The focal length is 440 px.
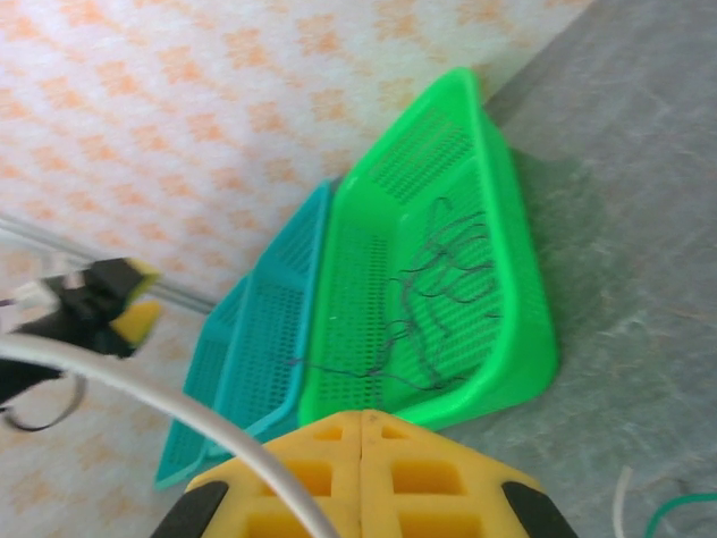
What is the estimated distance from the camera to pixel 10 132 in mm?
669

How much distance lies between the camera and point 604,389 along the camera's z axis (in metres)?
0.297

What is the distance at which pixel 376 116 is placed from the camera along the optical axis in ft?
1.989

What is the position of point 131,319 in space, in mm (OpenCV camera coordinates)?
(-263, 58, 512)

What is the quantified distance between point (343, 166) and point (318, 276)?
226 mm

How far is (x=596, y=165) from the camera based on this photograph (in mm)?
380

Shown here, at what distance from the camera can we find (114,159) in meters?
0.699

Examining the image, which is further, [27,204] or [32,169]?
[27,204]

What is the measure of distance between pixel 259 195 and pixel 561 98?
1.555 ft

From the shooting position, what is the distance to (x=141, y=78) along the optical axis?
588mm

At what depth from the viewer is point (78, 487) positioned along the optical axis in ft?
2.354

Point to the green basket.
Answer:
(528, 337)

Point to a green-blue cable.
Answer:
[694, 497]

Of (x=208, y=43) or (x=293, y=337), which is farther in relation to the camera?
(x=293, y=337)

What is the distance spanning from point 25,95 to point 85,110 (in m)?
0.078

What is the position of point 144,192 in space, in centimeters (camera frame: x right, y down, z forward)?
(-36.2, -13.0, 75.0)

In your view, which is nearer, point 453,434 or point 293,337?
point 453,434

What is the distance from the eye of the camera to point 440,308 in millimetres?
468

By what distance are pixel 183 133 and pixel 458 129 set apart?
0.401 meters
